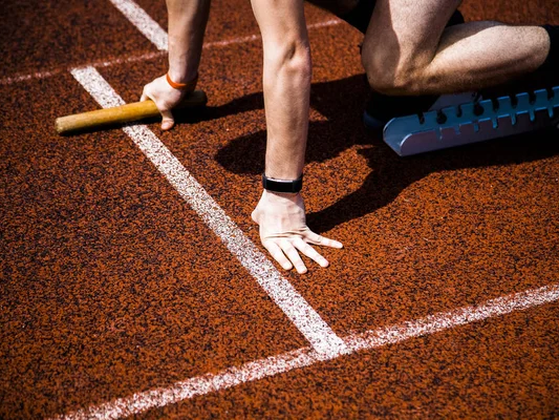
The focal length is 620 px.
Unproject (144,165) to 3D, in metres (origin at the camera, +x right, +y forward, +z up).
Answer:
(-0.65, 2.96, 0.21)

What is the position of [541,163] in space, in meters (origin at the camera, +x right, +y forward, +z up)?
(1.29, 3.00, 0.23)

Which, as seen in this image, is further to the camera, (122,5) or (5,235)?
(122,5)

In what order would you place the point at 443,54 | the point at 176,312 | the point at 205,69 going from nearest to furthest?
the point at 176,312 < the point at 443,54 < the point at 205,69

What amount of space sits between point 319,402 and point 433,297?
65 cm

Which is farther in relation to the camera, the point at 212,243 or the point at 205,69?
the point at 205,69

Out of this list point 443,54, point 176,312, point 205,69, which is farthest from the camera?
point 205,69

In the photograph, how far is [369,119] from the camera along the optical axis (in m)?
3.20

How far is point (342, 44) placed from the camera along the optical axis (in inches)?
160

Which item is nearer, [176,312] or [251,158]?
[176,312]

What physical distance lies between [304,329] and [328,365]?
18 centimetres

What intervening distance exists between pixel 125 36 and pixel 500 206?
104 inches

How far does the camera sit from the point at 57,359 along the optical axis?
2069 mm

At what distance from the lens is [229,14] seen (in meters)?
4.36

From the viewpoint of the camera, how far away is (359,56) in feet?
12.9

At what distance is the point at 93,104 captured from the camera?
3.40 meters

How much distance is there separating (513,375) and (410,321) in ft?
1.25

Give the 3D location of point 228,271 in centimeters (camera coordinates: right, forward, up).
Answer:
(-20, 240, -24)

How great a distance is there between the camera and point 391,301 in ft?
7.50

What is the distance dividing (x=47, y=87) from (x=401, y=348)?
2548 millimetres

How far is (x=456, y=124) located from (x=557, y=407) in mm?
1551

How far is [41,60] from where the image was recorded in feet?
12.4

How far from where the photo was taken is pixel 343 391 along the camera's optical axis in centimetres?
197
